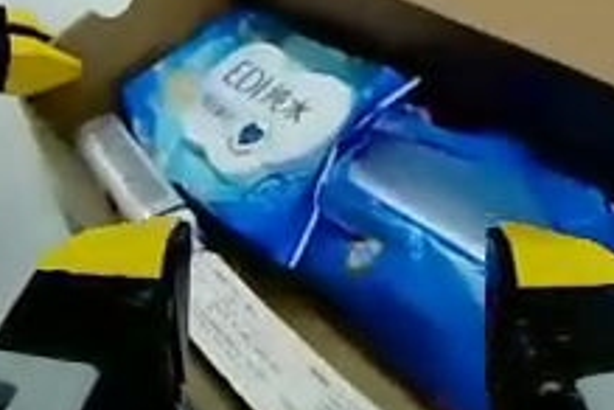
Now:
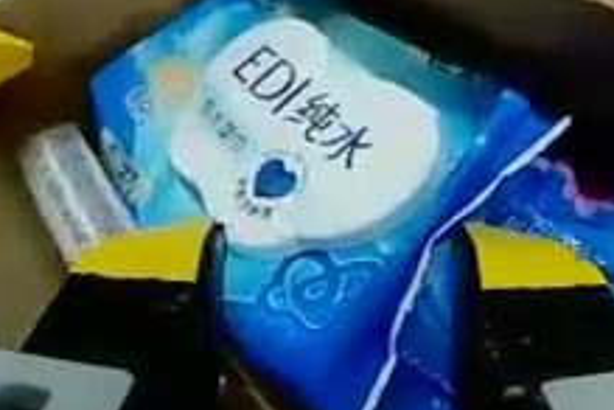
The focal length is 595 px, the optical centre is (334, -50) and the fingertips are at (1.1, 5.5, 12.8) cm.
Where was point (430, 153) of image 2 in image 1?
[345, 110]
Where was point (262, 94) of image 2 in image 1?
[242, 88]
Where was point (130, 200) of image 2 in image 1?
[155, 161]
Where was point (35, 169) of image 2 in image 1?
[87, 141]
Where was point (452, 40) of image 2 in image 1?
[360, 45]
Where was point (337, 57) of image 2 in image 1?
[290, 63]
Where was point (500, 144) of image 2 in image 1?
[381, 96]
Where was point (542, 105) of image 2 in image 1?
[407, 72]
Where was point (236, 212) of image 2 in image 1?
[227, 155]
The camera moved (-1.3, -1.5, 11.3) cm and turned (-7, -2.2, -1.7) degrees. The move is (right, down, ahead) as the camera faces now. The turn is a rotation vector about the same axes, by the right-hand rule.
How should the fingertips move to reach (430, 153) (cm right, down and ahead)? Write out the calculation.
Same point in image 1: (345, 110)
Lens distortion: small
Corrected for the turn = (345, 110) rotated by (7, 2.2, 1.7) degrees = (364, 35)
Disparity in y = 35 − 153 = -118 px
Pixels from centre = 35 − (-50) = 85 px
Depth = (focal length × move down − pixels from centre × move ahead) / disparity = (595 × (-1.5) − 85 × 11.3) / (-118) = (-892.5 − 960.5) / (-118) = -1853 / (-118) = 15.7 cm
Right of the camera ≈ 2.7 cm
Down from the camera ≈ 5.6 cm
Offset = (right, down, depth) − fingertips = (2.7, 5.6, 15.7) − (1.1, 5.5, 12.8) = (1.6, 0.1, 2.9) cm
Between the fingers? no
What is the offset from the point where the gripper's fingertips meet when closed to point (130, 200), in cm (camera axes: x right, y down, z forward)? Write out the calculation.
Same point in image 1: (155, 161)
Lens distortion: noticeable, but triangulation still works here
Corrected for the turn = (155, 161) rotated by (7, 2.2, 1.7) degrees = (180, 76)
Disparity in y = 76 − 200 = -124 px
Pixels from centre = 76 − (-50) = 126 px
Depth = (focal length × move down − pixels from centre × move ahead) / disparity = (595 × (-1.5) − 126 × 11.3) / (-124) = (-892.5 − 1423.8) / (-124) = -2316.3 / (-124) = 18.7 cm
Right of the camera ≈ -7.1 cm
Down from the camera ≈ 8.7 cm
Offset = (right, down, depth) − fingertips = (-7.1, 8.7, 18.7) − (1.1, 5.5, 12.8) = (-8.2, 3.2, 5.9) cm
Between the fingers? no
